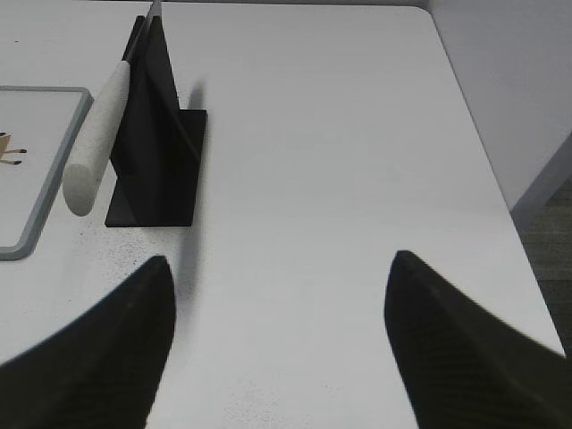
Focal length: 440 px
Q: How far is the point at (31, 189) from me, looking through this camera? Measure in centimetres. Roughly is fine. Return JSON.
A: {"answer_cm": 42}
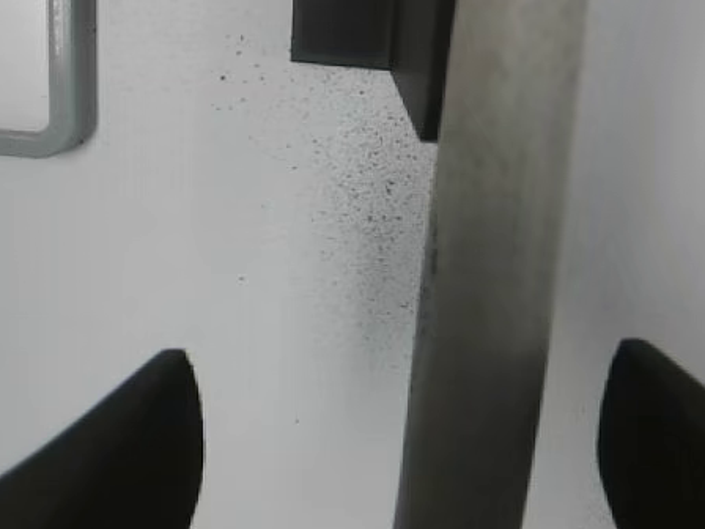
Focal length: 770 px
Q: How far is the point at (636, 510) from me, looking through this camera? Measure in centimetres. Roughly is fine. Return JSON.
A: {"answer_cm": 11}
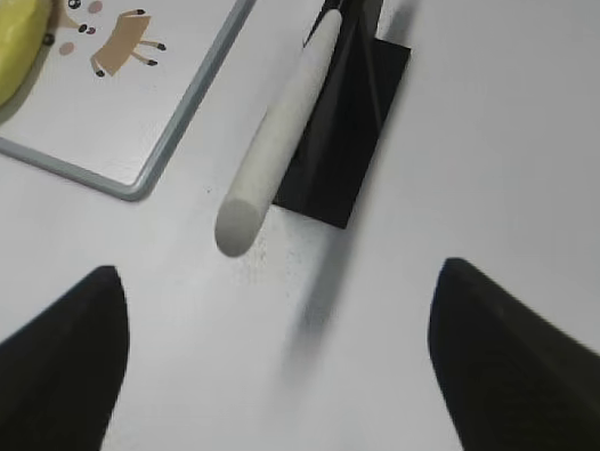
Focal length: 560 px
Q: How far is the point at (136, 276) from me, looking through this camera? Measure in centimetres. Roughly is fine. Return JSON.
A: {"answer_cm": 36}
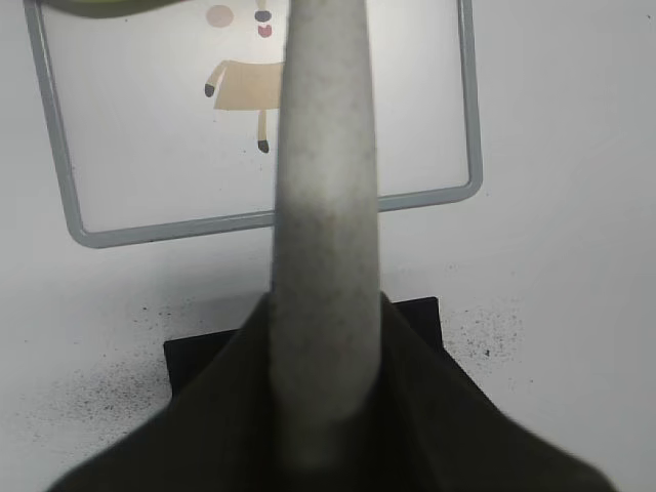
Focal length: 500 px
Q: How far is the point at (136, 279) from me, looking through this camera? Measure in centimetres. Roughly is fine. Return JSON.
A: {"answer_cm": 27}
